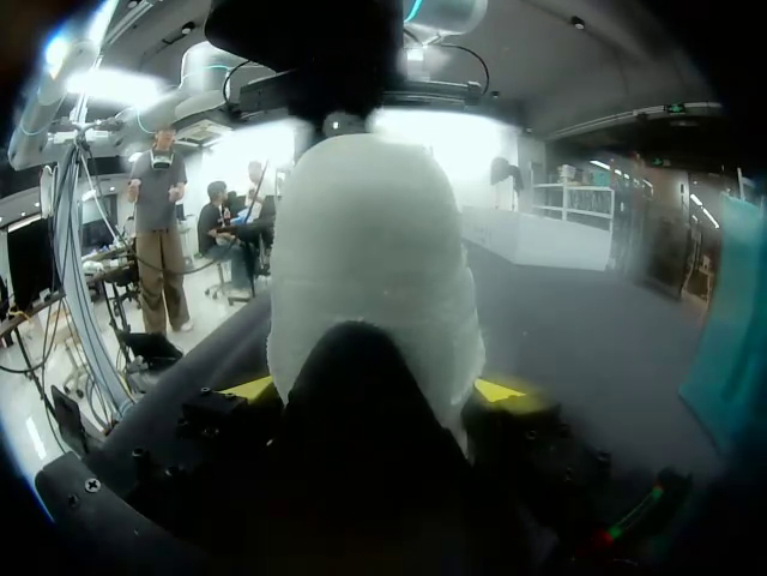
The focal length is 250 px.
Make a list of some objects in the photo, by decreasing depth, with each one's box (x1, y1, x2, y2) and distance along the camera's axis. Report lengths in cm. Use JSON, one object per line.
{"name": "office chair", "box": [198, 254, 231, 300], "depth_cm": 242.2}
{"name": "black monitor", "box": [259, 196, 277, 218], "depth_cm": 213.3}

